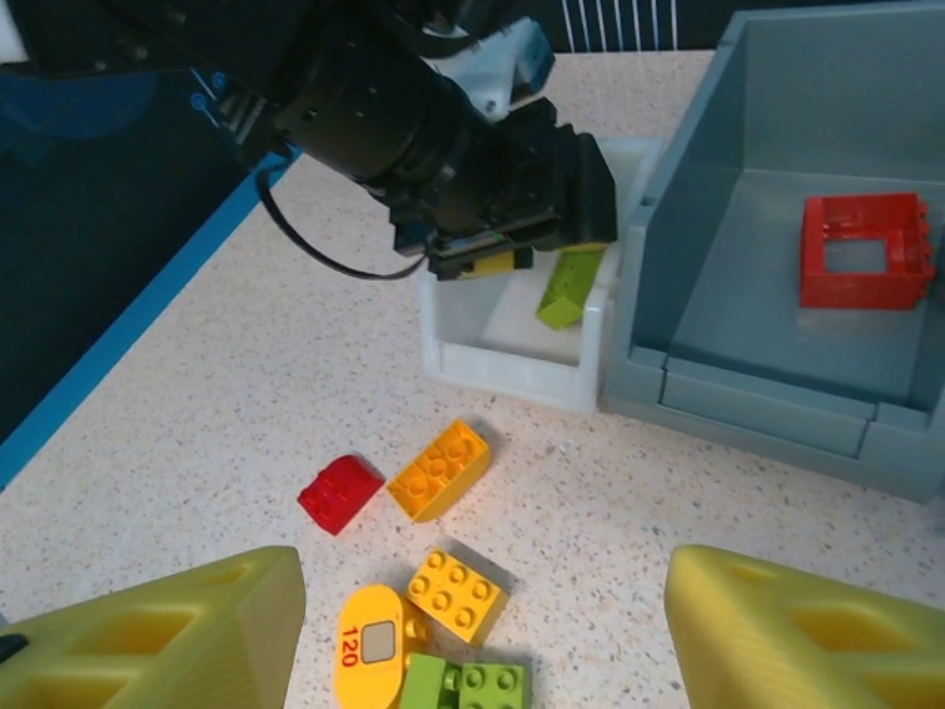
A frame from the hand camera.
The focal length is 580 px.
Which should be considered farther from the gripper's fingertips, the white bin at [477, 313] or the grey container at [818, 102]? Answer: The grey container
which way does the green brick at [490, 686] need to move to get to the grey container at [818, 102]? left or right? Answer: Right
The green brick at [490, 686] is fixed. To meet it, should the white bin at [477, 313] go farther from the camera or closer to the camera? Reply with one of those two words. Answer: Closer
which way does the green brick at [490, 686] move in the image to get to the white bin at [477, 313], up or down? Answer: Up
